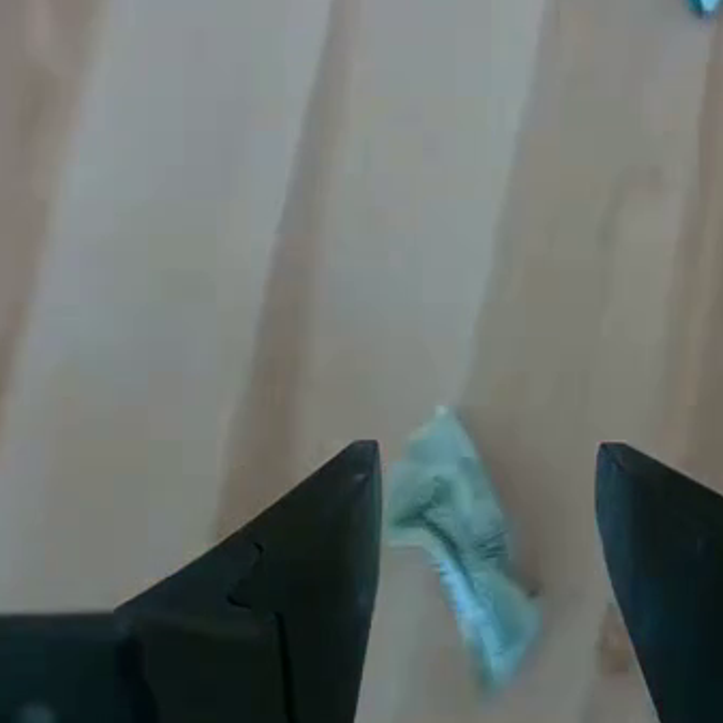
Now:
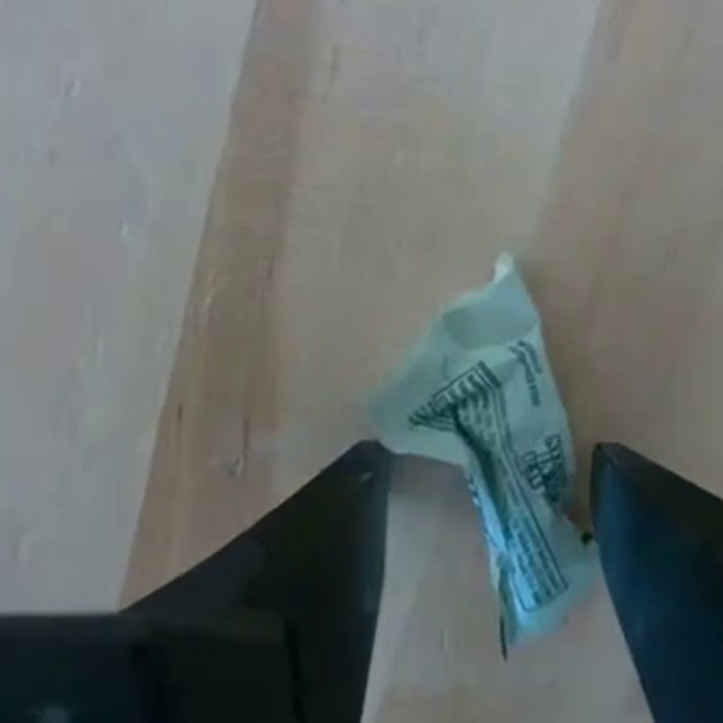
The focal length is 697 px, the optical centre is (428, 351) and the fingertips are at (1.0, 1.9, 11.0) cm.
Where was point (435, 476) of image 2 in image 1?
[413, 564]
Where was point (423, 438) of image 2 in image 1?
[402, 533]
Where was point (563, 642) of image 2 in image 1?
[521, 681]
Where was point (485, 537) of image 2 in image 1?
[453, 607]
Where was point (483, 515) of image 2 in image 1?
[452, 588]
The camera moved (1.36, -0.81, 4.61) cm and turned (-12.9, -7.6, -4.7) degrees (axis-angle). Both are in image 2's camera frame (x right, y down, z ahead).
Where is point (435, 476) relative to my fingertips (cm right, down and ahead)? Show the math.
Same point in image 1: (413, 564)
Lens distortion: small
Corrected for the turn = (413, 564) rotated by (12.9, 7.6, 4.7) degrees = (494, 403)
Disparity in y = 403 − 476 = -73 px
Pixels from centre = 403 − 351 = 52 px
Depth = (focal length × move down − pixels from centre × move ahead) / disparity = (697 × (-0.81) − 52 × 4.61) / (-73) = (-564.57 − 239.72) / (-73) = -804.29 / (-73) = 11.0 cm
Right of the camera = (x − centre x) × depth / focal length = (435 − 428) × 11.0 / 697 = 0.1 cm
Down from the camera = (y − centre y) × depth / focal length = (476 − 351) × 11.0 / 697 = 2.0 cm
From the fingertips = (right, down, depth) − fingertips = (0.1, 2.0, 11.0) − (1.0, 1.9, 11.0) = (-0.9, 0.1, 0.0) cm
Would the fingertips close on that exact spot? yes
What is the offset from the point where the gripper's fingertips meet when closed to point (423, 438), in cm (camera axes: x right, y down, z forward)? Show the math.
Same point in image 1: (402, 533)
Lens distortion: small
Corrected for the turn = (402, 533) rotated by (12.9, 7.6, 4.7) degrees = (486, 373)
Disparity in y = 373 − 438 = -65 px
Pixels from centre = 373 − 351 = 22 px
Depth = (focal length × move down − pixels from centre × move ahead) / disparity = (697 × (-0.81) − 22 × 4.61) / (-65) = (-564.57 − 101.42) / (-65) = -665.99 / (-65) = 10.2 cm
Right of the camera = (x − centre x) × depth / focal length = (423 − 428) × 10.2 / 697 = -0.1 cm
Down from the camera = (y − centre y) × depth / focal length = (438 − 351) × 10.2 / 697 = 1.3 cm
From the fingertips = (right, down, depth) − fingertips = (-0.1, 1.3, 10.2) − (1.0, 1.9, 11.0) = (-1.1, -0.6, -0.8) cm
Would the fingertips close on that exact spot? yes
